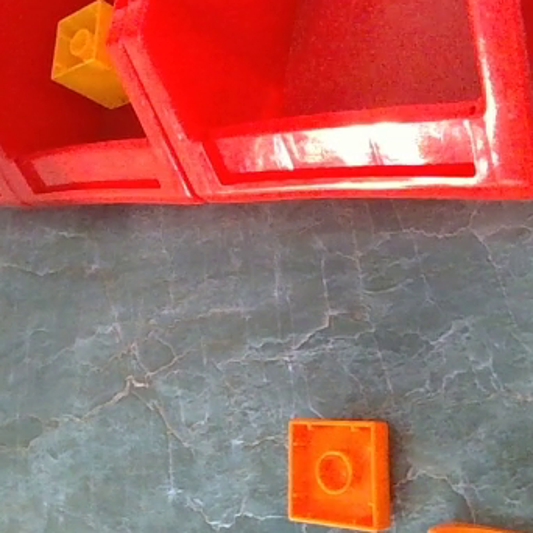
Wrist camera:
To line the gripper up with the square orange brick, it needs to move 3.0 cm right.
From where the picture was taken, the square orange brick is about 19.5 cm away.
